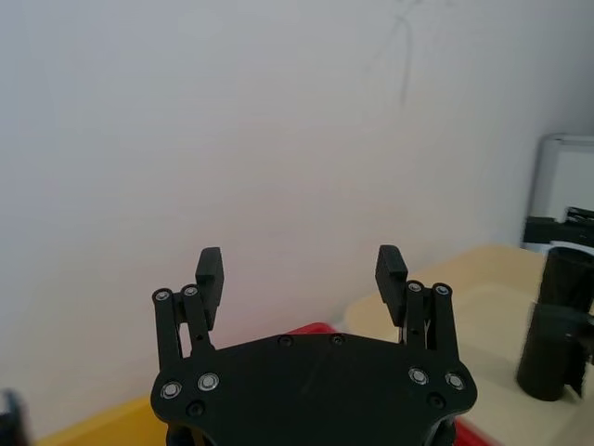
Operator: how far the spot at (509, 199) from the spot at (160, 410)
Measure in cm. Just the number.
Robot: 85.3
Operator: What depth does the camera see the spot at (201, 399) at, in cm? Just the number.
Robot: 9.9
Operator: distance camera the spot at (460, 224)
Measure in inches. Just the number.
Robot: 28.0
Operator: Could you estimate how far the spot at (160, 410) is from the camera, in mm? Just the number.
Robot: 98
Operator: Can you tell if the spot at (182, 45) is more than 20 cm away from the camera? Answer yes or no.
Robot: yes
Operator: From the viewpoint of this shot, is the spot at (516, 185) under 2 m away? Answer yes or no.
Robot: yes
